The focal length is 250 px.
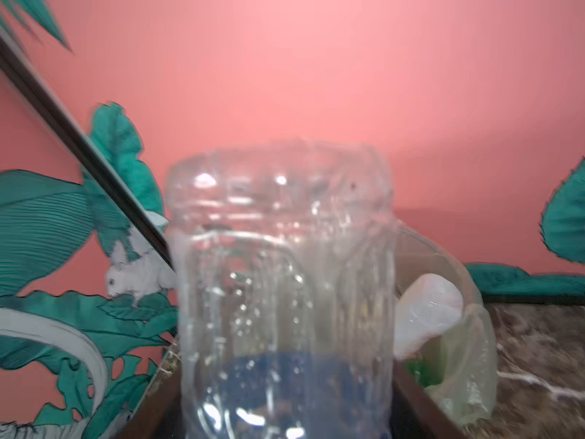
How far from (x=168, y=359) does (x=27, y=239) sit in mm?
417

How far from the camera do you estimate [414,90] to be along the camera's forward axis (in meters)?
0.370

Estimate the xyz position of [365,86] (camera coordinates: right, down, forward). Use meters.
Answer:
(0.111, -0.189, 0.384)

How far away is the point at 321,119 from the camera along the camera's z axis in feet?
1.407

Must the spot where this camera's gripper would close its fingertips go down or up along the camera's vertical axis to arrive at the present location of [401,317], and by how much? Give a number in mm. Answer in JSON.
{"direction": "down", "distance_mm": 52}

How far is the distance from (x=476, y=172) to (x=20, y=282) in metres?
0.854

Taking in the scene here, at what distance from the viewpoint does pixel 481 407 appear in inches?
7.87

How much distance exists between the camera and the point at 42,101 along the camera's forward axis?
1.666ft

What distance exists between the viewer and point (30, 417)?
1.480 ft

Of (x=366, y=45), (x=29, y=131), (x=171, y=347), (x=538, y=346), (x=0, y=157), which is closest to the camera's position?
(x=366, y=45)

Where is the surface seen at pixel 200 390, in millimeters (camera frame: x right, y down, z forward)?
(-33, 58, 86)

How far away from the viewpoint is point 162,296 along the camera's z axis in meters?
0.741

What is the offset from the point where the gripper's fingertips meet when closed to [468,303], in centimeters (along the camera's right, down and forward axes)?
(17.5, 2.4, 14.8)

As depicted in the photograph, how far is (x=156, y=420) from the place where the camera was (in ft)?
0.200

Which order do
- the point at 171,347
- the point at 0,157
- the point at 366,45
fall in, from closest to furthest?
the point at 366,45, the point at 0,157, the point at 171,347

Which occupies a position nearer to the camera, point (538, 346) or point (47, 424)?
point (538, 346)

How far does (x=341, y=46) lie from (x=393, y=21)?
6.9 centimetres

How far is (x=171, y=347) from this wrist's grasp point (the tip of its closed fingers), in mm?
776

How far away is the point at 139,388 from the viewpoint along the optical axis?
2.131 ft

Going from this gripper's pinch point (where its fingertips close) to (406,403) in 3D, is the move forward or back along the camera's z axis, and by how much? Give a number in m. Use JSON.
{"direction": "back", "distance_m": 0.023}

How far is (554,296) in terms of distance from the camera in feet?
1.614

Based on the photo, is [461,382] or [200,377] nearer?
[200,377]

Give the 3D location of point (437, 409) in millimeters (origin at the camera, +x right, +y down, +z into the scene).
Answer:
(39, 49, 66)

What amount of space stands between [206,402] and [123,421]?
0.784 metres

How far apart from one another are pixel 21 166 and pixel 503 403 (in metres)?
0.966

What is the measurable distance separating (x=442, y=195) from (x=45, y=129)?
82.4 cm
